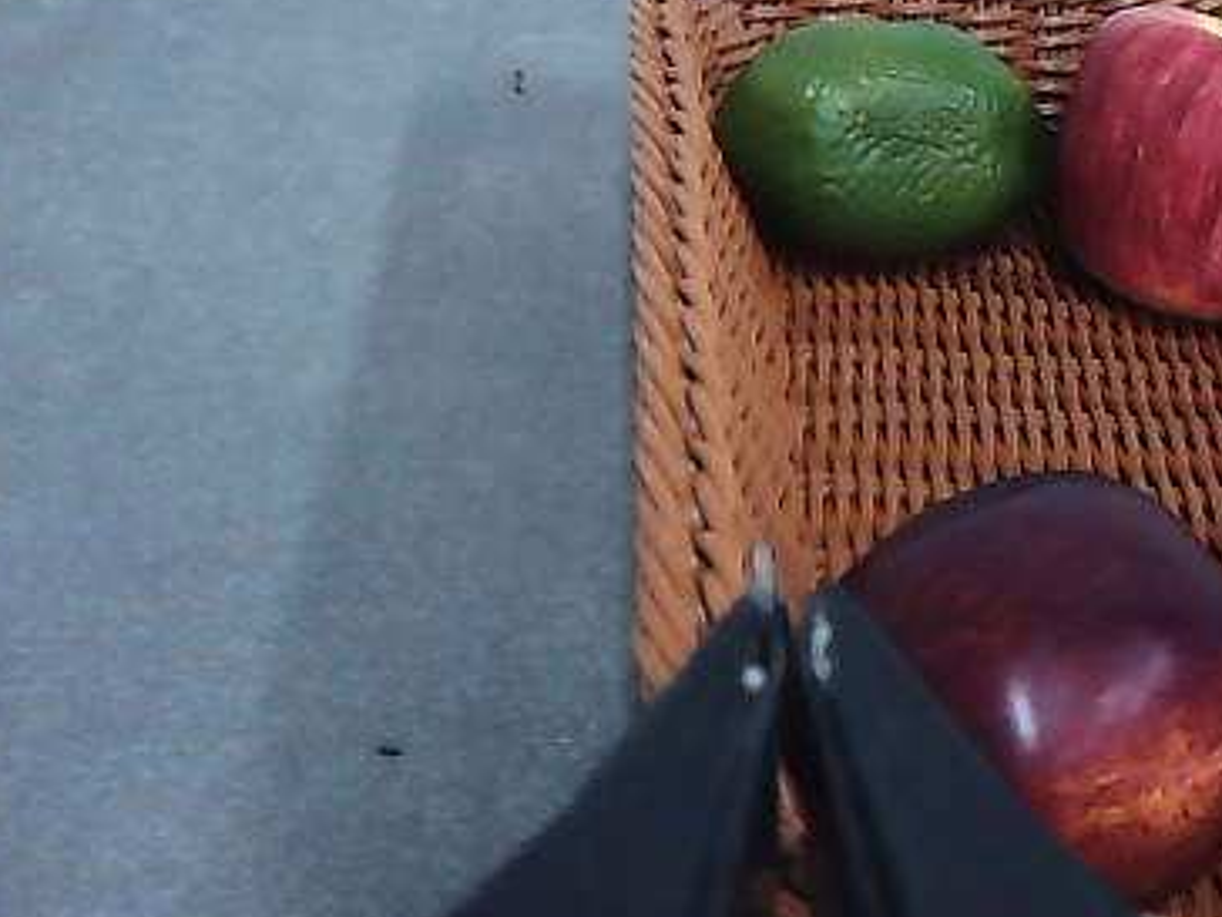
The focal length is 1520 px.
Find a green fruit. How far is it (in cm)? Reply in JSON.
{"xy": [877, 139], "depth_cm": 34.8}
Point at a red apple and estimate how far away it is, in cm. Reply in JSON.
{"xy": [1213, 136], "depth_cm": 33.5}
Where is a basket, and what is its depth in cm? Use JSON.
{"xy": [817, 404], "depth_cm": 32.8}
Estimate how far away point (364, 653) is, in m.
0.273
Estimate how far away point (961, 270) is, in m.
0.383
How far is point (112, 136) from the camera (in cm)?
41.2
